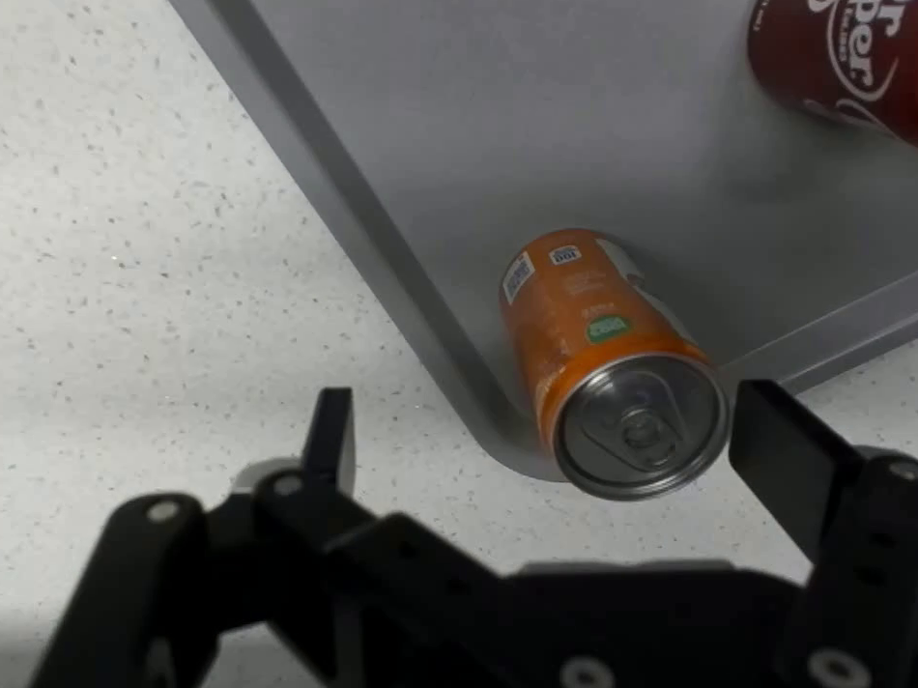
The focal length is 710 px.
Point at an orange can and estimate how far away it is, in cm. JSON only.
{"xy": [588, 312], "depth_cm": 22.2}
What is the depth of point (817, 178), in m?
0.28
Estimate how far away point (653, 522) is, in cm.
37.0
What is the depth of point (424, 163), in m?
0.28
